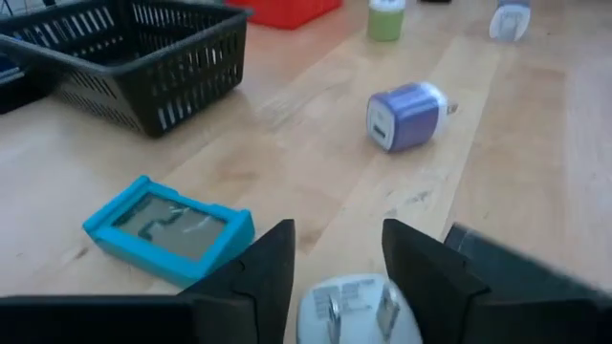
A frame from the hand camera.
- Suppose a haze effect is added that grows stronger toward the top of the picture; which of the white plug seen at (356, 311) or the purple plug seen at (406, 117) looks hazier?
- the purple plug
- Should someone behind the camera, looking the same way, grab the purple plug seen at (406, 117) with their right or left hand if they want to reach across their body?
- left
